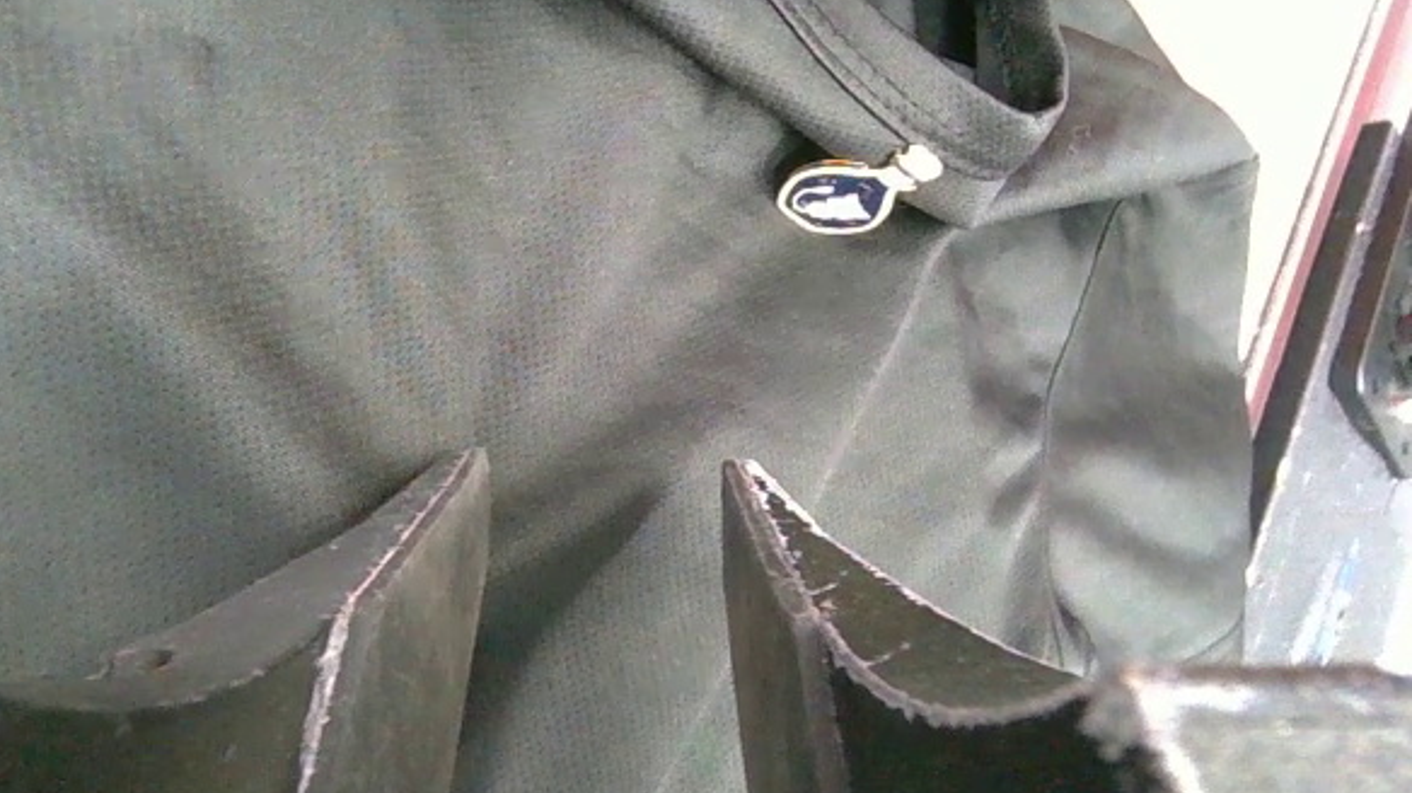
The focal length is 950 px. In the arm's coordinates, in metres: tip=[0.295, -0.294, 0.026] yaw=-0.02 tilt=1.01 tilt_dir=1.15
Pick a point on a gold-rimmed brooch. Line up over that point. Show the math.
Gold-rimmed brooch: pixel (840, 194)
Where the gripper would land: (564, 470)
Gap right in the image ≈ 0.054 m
Gap up in the image ≈ 0.051 m
Image right, in the arm's axes = (cos(yaw), sin(yaw)) = (cos(-0.02), sin(-0.02)) = (1.000, -0.020)
Image up, in the arm's axes = (-sin(yaw), cos(yaw)) = (0.020, 1.000)
Move = gap right × image right + gap up × image up = 0.054 × (1.000, -0.020) + 0.051 × (0.020, 1.000) = (0.055, 0.050) m
Target = tip + move = (0.295, -0.294) + (0.055, 0.050) = (0.350, -0.244) m
Distance to move = √(0.055² + 0.050²) = 0.074 m
Lined up before the move (within 0.02 m)? 0.074 ≥ 0.02, so no
